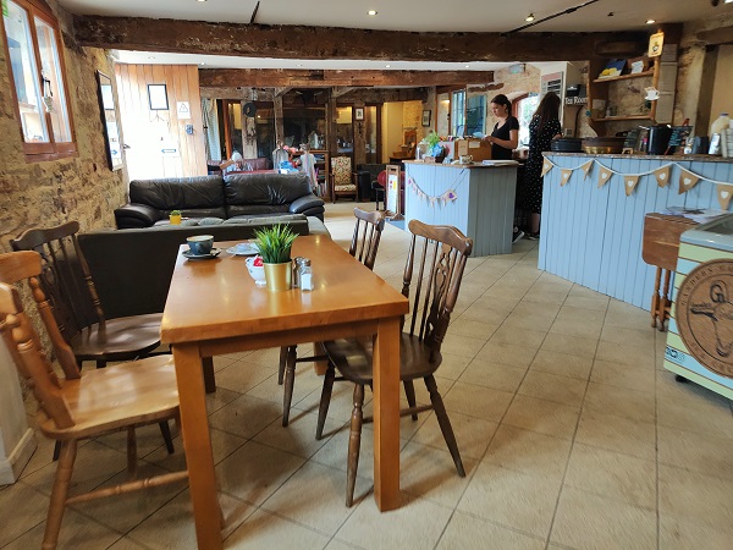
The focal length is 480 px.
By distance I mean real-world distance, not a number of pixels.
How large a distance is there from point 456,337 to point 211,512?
1959 mm

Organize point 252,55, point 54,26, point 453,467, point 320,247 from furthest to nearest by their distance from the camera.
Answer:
point 252,55 > point 54,26 > point 320,247 > point 453,467

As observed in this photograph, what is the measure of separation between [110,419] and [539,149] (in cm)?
537

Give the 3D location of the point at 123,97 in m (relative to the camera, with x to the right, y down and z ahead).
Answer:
(-3.40, -2.49, 6.79)

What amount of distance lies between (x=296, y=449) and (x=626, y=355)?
2.00 metres

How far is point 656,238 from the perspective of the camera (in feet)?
9.64

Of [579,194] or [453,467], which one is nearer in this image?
[453,467]

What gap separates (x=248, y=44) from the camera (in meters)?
4.69

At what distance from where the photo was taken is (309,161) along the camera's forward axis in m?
8.66

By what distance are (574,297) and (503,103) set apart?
109 inches

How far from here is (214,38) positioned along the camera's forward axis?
4.57m

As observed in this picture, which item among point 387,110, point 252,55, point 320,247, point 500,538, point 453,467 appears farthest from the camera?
point 387,110

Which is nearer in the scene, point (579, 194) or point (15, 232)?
point (15, 232)

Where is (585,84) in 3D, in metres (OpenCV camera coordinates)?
(2.72, -2.36, 6.00)

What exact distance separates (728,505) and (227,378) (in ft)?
7.40

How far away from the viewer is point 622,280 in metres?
3.70

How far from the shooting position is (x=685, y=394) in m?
2.39

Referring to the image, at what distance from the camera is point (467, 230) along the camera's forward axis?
16.7 feet

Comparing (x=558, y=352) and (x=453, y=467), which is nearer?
(x=453, y=467)

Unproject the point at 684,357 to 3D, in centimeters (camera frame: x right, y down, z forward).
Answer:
(157, 41, 239)

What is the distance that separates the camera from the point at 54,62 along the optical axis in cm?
367

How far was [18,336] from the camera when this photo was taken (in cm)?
127

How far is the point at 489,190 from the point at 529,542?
4.03m
